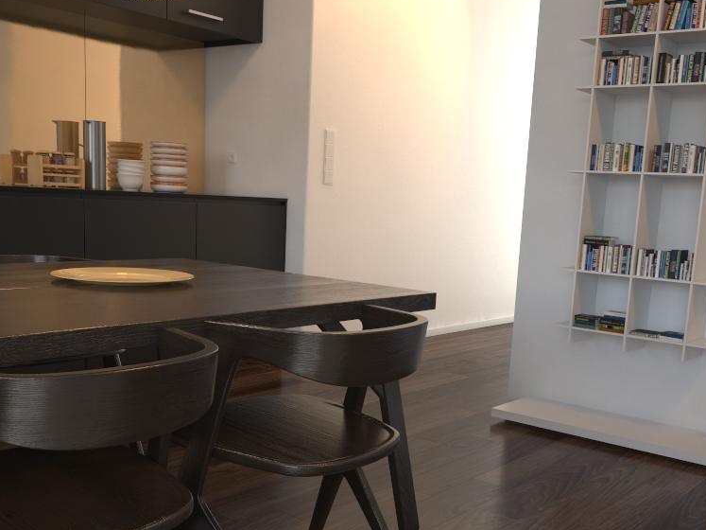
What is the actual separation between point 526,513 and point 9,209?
7.92 ft

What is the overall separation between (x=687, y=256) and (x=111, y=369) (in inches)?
104

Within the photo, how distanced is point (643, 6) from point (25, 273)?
2.41m

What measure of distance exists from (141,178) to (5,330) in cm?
325

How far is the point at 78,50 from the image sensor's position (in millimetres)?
4517

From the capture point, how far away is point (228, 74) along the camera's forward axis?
5.03 m

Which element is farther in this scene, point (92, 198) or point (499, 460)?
point (92, 198)

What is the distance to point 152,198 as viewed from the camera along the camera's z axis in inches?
161

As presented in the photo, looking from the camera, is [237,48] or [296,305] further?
[237,48]

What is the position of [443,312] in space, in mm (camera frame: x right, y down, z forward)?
(637, 335, 5843)

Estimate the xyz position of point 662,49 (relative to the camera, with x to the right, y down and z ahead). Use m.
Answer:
(1.18, -0.81, 3.23)

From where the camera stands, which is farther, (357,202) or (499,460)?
(357,202)

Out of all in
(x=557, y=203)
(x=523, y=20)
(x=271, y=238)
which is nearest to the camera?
(x=557, y=203)

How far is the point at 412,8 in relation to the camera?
5.25 meters

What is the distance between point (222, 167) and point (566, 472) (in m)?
2.99

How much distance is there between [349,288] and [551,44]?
6.35 ft

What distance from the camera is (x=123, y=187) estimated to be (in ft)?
15.0

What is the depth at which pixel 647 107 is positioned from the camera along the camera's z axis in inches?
135

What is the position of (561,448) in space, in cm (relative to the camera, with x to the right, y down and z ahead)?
(82, 71, 319)

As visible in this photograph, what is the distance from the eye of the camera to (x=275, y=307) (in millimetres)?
1859

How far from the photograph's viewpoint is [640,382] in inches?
137

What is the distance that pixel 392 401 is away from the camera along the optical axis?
2268mm

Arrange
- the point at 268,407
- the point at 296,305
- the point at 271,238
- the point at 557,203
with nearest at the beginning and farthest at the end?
the point at 296,305
the point at 268,407
the point at 557,203
the point at 271,238
